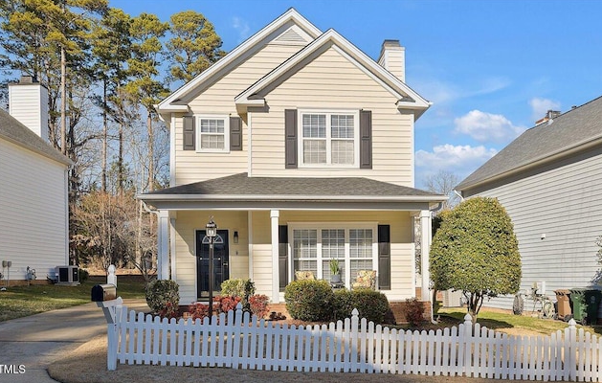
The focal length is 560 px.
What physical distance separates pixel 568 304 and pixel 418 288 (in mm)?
5321

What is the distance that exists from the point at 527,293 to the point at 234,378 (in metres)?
14.2

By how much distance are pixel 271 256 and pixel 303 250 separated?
2.88 feet

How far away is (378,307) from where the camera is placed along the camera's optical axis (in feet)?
42.2

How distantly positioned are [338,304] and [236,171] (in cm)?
493

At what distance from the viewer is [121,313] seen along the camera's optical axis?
27.9 ft

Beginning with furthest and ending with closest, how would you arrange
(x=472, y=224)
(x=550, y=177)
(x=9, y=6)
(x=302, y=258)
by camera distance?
(x=9, y=6) > (x=550, y=177) > (x=302, y=258) > (x=472, y=224)

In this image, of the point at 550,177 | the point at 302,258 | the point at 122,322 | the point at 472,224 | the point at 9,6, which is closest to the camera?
the point at 122,322

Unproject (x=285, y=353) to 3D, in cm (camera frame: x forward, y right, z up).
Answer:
(857, -23, -246)

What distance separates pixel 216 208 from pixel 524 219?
37.5ft

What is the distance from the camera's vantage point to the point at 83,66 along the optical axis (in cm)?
3590

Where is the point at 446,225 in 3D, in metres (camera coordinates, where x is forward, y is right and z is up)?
(12.88, 3.32, -0.77)

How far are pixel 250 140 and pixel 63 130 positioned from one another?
821 inches

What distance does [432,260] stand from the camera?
13314 mm

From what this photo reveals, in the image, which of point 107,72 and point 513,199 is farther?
point 107,72

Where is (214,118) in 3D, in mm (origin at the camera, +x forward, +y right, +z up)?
(15679, -2392, 2033)

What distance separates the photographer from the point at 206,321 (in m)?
8.61

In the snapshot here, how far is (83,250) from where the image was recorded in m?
34.9

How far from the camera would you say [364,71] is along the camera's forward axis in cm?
1547

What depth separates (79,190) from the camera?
119 feet

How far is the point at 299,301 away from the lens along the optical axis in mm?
12896

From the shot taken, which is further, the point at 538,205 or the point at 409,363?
the point at 538,205
